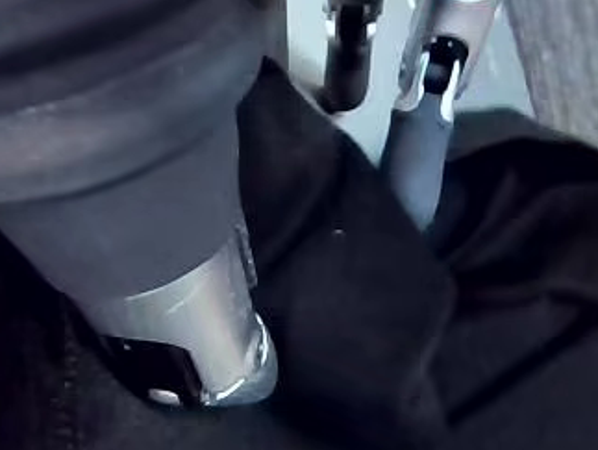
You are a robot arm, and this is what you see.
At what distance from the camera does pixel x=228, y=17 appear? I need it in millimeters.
48
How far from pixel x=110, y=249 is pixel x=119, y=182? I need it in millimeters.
20
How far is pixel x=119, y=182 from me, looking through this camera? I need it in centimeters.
4.7
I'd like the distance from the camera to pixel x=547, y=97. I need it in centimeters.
29.9
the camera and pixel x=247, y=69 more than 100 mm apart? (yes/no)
no
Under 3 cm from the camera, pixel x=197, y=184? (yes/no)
no
